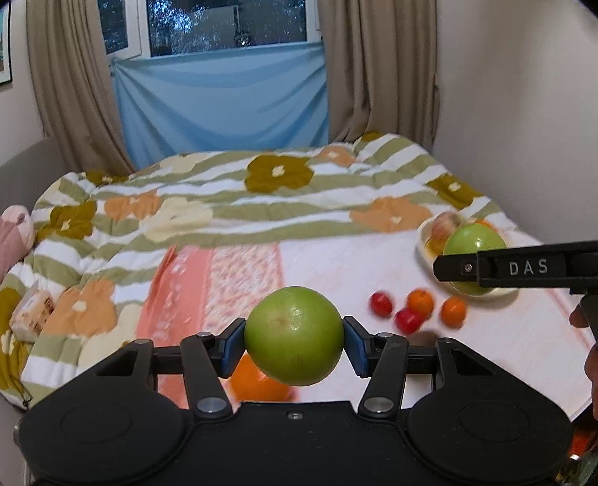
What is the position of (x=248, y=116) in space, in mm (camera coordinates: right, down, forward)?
(-271, -694, 1431)

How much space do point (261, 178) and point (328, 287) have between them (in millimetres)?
741

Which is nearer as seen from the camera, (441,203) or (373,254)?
(373,254)

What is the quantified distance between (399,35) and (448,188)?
868 millimetres

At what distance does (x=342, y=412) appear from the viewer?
5.7 centimetres

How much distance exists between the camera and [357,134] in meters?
1.343

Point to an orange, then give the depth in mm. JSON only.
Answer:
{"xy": [259, 384], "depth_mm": 232}

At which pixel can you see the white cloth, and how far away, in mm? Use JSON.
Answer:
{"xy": [338, 268], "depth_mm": 414}

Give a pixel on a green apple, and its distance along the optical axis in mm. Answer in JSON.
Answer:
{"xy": [294, 329], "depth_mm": 119}

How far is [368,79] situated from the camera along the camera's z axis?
1.139 m

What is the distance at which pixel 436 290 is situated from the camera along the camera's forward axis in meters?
0.370

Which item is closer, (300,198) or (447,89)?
(300,198)

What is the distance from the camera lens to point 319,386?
0.269 m

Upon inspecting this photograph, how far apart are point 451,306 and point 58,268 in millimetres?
975

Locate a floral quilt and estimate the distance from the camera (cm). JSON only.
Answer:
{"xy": [262, 193], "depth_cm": 97.7}

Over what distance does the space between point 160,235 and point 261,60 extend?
107.5cm

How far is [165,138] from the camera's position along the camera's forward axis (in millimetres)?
1385

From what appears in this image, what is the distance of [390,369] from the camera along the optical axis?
0.077 meters

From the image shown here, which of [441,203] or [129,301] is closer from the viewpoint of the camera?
[129,301]

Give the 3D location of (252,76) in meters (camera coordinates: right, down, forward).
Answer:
(-0.244, -0.892, 1.312)

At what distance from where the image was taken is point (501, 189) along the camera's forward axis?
3.357 feet
